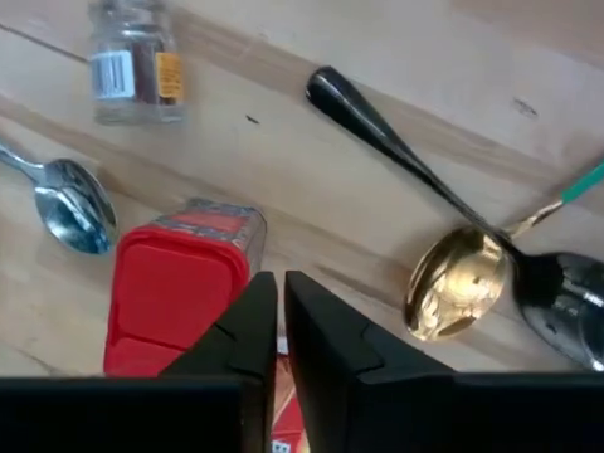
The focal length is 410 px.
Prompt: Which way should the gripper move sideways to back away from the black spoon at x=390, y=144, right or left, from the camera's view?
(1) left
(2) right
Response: (1)

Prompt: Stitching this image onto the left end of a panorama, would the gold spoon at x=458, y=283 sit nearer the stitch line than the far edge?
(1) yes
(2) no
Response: (1)

